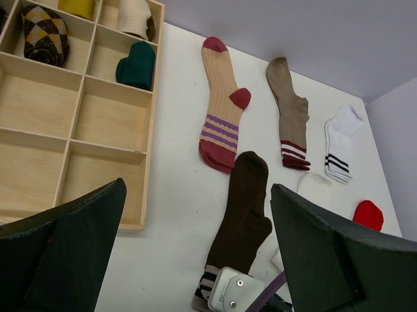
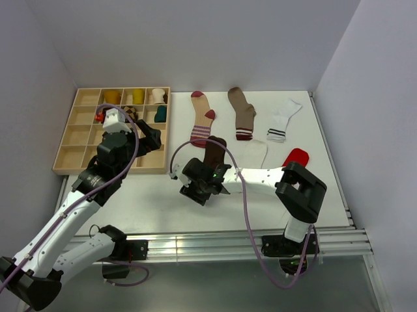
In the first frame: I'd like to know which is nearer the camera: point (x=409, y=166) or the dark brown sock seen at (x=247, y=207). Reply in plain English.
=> Of the dark brown sock seen at (x=247, y=207) and point (x=409, y=166), the one nearer the lens is the dark brown sock seen at (x=247, y=207).
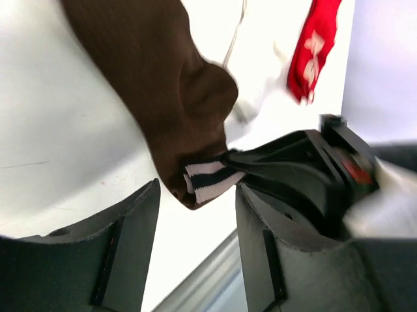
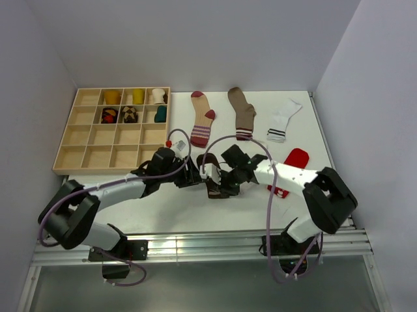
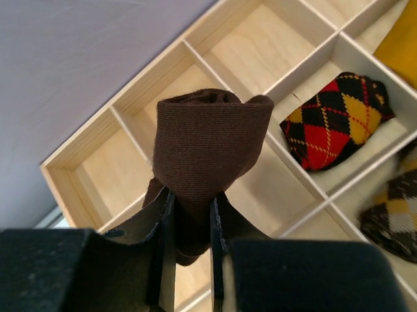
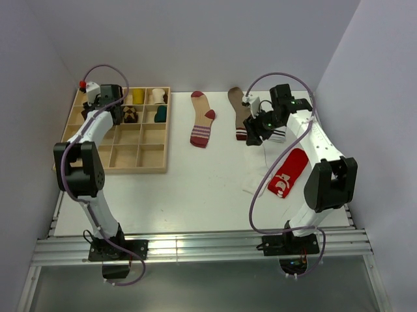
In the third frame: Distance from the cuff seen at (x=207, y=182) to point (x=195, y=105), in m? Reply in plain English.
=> distance from point (x=195, y=105) to the cuff seen at (x=207, y=182) is roughly 0.067 m
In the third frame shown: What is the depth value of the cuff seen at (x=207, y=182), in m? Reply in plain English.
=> The cuff seen at (x=207, y=182) appears at a camera distance of 0.206 m.
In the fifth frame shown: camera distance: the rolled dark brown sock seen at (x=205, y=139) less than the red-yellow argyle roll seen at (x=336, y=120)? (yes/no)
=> Yes
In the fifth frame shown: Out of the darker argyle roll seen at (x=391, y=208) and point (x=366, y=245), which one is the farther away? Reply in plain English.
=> In terms of distance to the camera, between the darker argyle roll seen at (x=391, y=208) and point (x=366, y=245) the larger belongs to the darker argyle roll seen at (x=391, y=208).
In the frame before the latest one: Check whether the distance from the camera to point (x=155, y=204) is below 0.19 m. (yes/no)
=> Yes
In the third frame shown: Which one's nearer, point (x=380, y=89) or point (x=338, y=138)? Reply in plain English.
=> Between point (x=380, y=89) and point (x=338, y=138), the one that comes first in depth is point (x=338, y=138).
